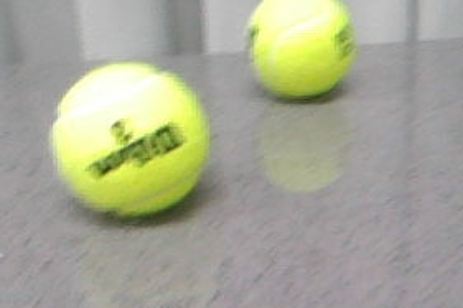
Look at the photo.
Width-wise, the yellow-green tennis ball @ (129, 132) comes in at 2.8 inches.
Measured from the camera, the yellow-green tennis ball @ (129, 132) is 13.9 inches away.
